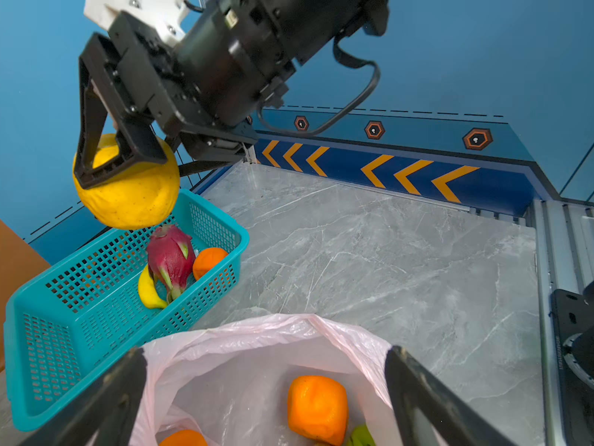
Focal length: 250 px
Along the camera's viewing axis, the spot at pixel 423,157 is 0.612 meters out.
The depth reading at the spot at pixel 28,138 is 0.367 meters.
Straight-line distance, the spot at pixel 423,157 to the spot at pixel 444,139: 0.054 meters.
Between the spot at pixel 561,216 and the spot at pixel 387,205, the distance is 0.292 meters.
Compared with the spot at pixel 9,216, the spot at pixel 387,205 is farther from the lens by 0.225 meters.
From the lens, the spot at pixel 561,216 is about 0.529 meters away.
